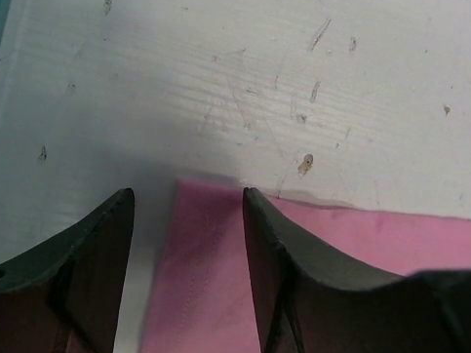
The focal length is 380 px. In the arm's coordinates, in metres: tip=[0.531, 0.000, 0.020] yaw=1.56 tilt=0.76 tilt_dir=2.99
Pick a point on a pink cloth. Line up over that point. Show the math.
Pink cloth: pixel (200, 313)
Spot straight below the gripper: (187, 188)
Offset right in the image: about 0.006 m
Offset up in the image: about -0.055 m
Image right, in the arm's axes = (cos(yaw), sin(yaw)) = (cos(1.56), sin(1.56)) = (0.011, 1.000)
Image up, in the arm's axes = (-sin(yaw), cos(yaw)) = (-1.000, 0.011)
Move = offset right * image right + offset up * image up = 0.006 * (0.011, 1.000) + (-0.055) * (-1.000, 0.011) = (0.055, 0.005) m
Goal = tip + move = (0.531, 0.000) + (0.055, 0.005) = (0.586, 0.005) m
Length of the move = sqrt(0.055^2 + 0.005^2) = 0.055 m
Lined up before moving (within 0.02 m)? 0.055 >= 0.02, so no
